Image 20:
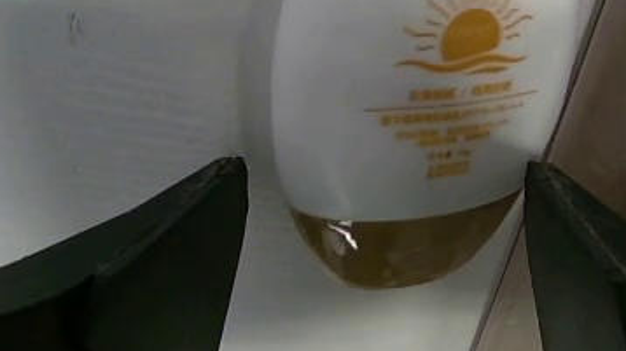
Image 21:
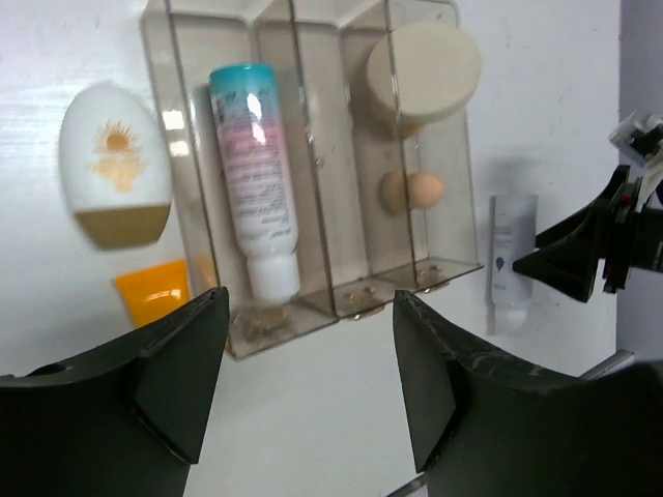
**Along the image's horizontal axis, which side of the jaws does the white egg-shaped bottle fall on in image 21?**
left

